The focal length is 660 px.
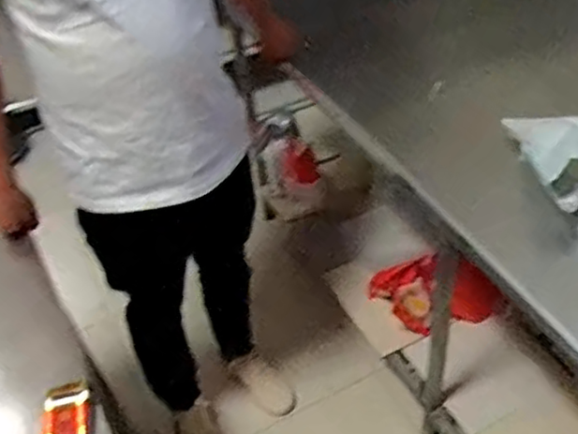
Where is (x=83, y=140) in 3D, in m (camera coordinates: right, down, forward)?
(-0.328, -0.123, 1.120)

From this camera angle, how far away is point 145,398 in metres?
1.683

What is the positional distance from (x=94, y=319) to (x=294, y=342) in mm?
635

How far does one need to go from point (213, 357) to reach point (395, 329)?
503 millimetres

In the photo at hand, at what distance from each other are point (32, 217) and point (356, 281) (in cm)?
95.5

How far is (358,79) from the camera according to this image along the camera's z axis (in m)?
2.056

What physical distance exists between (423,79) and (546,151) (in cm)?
84.9

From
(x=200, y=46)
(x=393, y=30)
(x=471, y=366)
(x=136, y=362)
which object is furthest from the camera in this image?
(x=393, y=30)

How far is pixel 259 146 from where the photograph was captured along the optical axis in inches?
86.74

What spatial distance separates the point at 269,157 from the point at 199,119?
1082 mm

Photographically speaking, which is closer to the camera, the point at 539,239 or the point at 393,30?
the point at 539,239

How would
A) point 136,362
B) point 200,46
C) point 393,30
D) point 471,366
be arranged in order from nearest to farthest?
1. point 200,46
2. point 136,362
3. point 471,366
4. point 393,30

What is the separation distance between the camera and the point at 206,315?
5.388 ft

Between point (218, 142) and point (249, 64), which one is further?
point (249, 64)

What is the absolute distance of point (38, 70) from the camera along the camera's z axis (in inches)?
45.99

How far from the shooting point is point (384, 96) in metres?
2.053

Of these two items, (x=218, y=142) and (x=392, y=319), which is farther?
(x=392, y=319)

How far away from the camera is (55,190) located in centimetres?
124.1

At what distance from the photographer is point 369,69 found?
203.9 centimetres

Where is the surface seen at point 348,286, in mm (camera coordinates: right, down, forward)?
(180, 207, 1937)

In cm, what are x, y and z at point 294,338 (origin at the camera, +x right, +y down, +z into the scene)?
(1.8, 35.8, 191.7)

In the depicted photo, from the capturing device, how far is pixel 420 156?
2.001m

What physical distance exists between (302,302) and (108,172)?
938 mm
